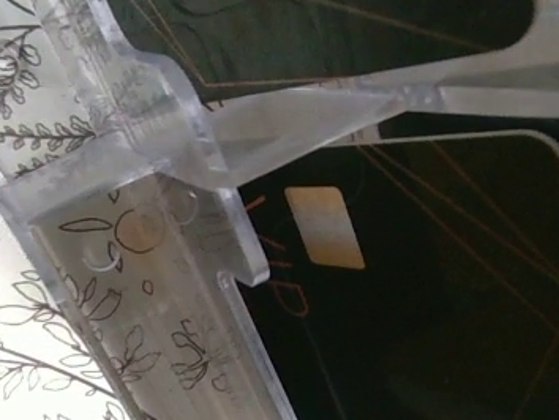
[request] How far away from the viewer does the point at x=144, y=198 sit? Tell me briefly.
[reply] 113 mm or so.
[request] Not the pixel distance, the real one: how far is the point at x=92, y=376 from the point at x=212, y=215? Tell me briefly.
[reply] 42 mm
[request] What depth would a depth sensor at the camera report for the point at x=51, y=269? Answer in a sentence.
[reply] Its depth is about 111 mm.
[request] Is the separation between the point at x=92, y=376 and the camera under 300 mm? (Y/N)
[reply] Y
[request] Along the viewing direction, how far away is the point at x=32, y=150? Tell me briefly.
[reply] Approximately 105 mm.
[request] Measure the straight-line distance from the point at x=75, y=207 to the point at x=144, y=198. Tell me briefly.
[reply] Just about 13 mm.
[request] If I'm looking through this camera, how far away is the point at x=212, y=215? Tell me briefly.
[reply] 113 mm, roughly.
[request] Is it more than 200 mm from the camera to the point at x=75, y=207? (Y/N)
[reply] N
